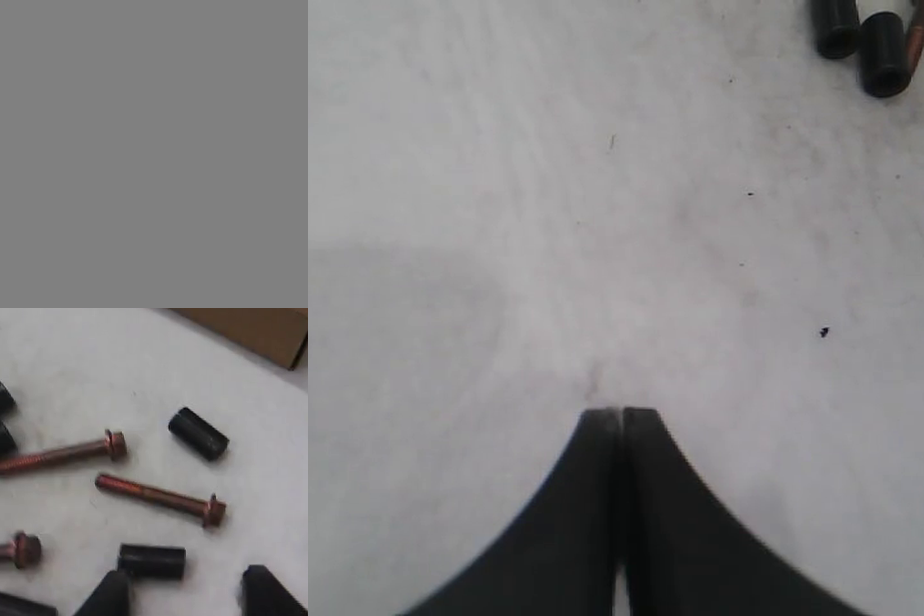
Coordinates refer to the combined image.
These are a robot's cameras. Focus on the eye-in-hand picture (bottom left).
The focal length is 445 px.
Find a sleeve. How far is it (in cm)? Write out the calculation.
Pixel: (152, 561)
Edge pixels: (117, 560), (185, 563)
Size in pixels = sqrt((185 - 117)^2 + (563 - 560)^2) = 68 px
Actual size: about 3.3 cm
Depth = focal length * actual size / size in pixels = 445 * 3.3 / 68 = 21.6 cm
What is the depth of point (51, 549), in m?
0.229
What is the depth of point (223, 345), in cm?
28.3
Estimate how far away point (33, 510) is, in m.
0.235
